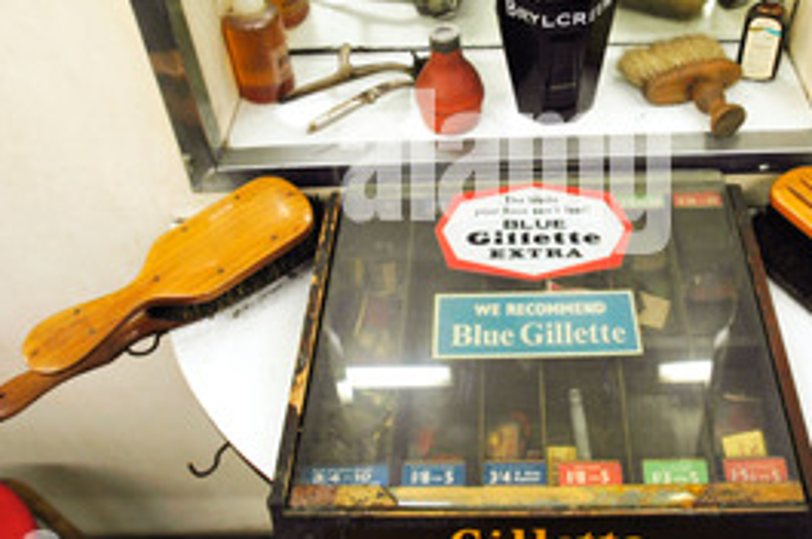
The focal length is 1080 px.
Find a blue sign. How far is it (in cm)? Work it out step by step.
Position in the image: (537, 326)
Edges: (436, 326), (638, 323)
Apparent span = sqrt((638 - 436)^2 + (326 - 323)^2) = 202 px
Physical span: about 14.8 cm
Distance from the camera = focal length * physical span / apparent span = 1080 * 14.8 / 202 = 79.1 cm
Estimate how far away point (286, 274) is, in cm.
86.2
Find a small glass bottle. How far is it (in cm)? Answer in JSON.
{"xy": [255, 41], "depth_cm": 87.0}
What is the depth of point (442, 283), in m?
0.817
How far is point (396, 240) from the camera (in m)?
0.843
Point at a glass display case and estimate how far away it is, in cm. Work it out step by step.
Position in the image: (540, 381)
Edges: (295, 393), (785, 375)
Apparent span = sqrt((785 - 295)^2 + (393 - 375)^2) = 490 px
Physical span: about 34.9 cm
Distance from the camera = focal length * physical span / apparent span = 1080 * 34.9 / 490 = 76.9 cm
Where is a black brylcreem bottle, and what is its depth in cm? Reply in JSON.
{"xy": [556, 4], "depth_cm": 78.6}
